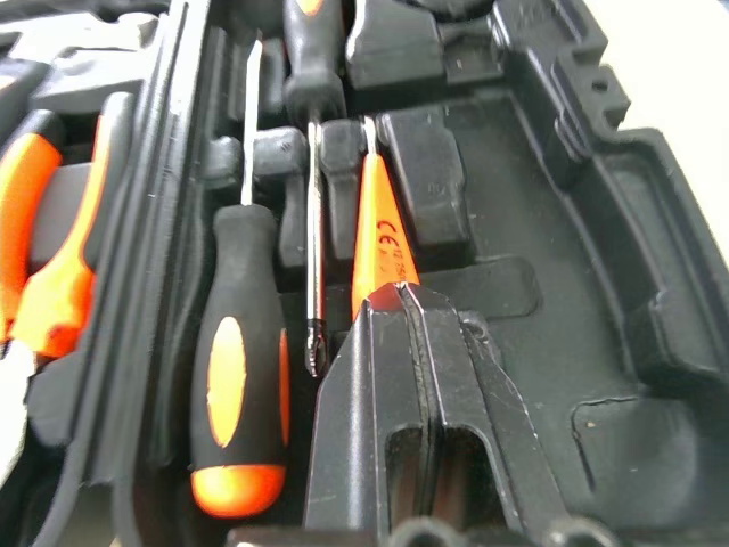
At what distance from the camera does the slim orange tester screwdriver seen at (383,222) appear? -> Roughly 12.3 centimetres
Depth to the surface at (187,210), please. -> Roughly 13.8 centimetres
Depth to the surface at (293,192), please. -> Roughly 14.0 centimetres
